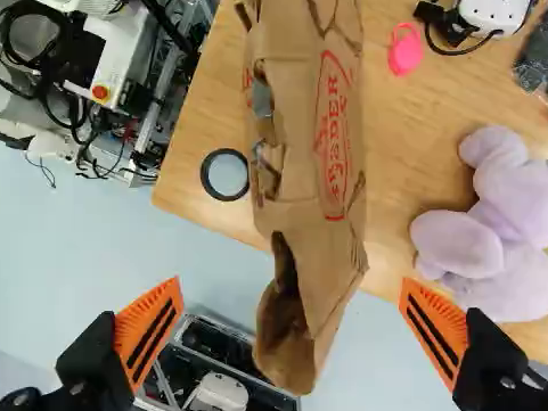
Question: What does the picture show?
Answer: An open gripper with orange fingers is above a wooden table holding a brown paper bag, a roll of tape and a light purple plush toy, with robot equipment nearby.

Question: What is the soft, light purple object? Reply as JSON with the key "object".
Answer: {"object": "plush toy"}

Question: How far back from the lens is the bag at (305, 167), in mm? A rough figure will do.
Answer: 203 mm

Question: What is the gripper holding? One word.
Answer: Nothing

